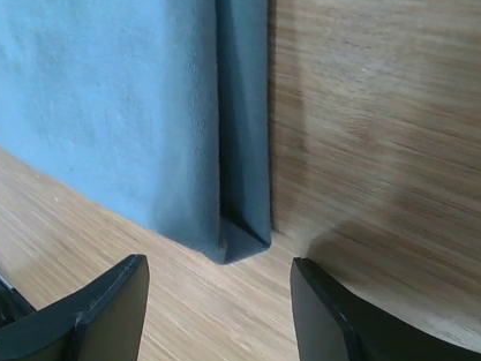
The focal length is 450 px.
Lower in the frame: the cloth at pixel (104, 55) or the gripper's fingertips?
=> the gripper's fingertips
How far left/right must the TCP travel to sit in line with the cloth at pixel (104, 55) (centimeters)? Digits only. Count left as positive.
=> 3.6
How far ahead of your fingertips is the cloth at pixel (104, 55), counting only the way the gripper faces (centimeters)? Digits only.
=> 4.9
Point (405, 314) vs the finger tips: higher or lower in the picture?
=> lower
